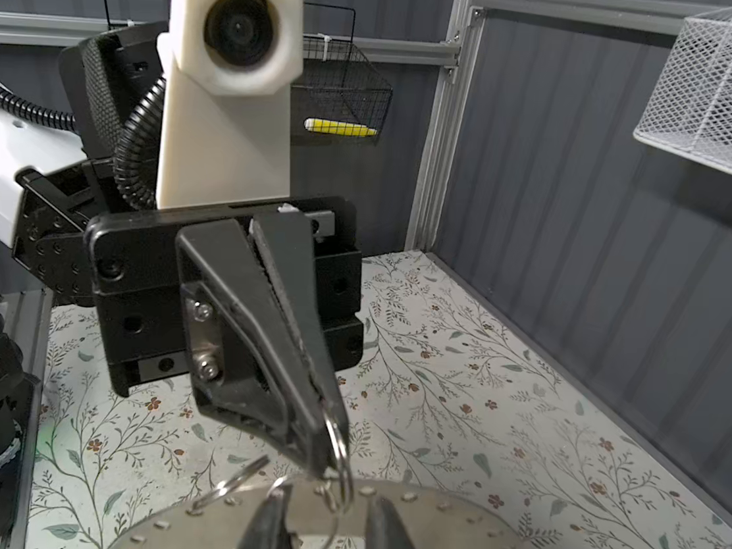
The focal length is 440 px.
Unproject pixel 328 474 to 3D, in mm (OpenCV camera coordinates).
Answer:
(-10, 45, 106)

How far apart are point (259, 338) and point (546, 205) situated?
719 mm

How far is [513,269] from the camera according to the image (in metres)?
0.829

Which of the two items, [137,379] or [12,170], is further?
[12,170]

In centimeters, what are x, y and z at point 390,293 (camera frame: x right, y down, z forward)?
(4.1, 3.2, 83.4)

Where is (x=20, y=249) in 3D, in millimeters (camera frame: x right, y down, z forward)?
(-211, -14, 251)

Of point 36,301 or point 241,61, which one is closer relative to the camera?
point 241,61

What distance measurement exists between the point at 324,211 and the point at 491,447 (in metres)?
0.487

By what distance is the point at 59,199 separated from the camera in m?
0.235

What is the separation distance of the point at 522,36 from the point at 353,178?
36.0cm

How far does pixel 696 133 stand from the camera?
1.440 feet

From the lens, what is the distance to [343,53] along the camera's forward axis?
720 millimetres

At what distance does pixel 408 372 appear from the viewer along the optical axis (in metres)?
0.668

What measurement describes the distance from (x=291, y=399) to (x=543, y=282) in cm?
73.9

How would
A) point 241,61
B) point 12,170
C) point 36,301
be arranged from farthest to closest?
point 36,301 > point 12,170 > point 241,61

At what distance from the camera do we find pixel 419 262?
3.089ft

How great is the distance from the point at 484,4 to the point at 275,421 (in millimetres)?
838

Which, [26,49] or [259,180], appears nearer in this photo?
[259,180]

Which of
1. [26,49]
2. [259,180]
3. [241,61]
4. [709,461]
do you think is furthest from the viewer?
[709,461]

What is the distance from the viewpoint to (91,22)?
1.789 ft

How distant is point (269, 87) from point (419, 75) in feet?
2.528

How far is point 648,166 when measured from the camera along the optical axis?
1.982 ft

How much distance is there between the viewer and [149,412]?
53.6 cm
